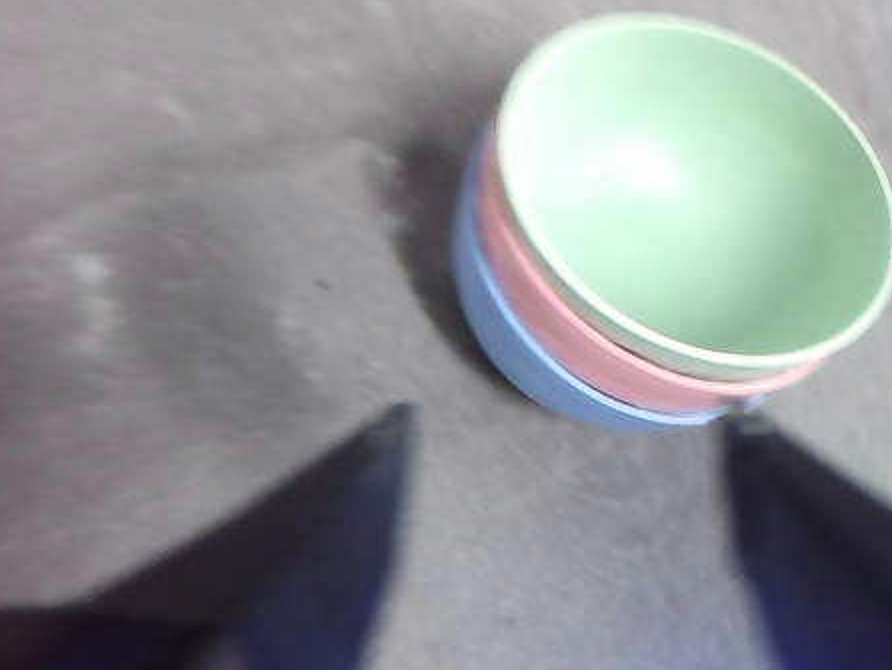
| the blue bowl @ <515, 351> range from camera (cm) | 31.9 |
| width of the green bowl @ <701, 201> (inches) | 5.8 |
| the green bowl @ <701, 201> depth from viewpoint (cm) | 41.2 |
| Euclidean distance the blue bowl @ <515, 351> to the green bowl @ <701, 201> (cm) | 13.5 |
